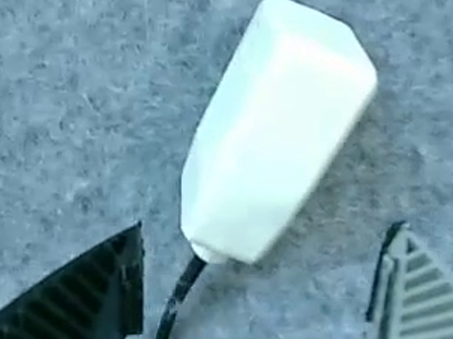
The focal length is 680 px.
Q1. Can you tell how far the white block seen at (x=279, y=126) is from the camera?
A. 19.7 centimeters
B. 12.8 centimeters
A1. B

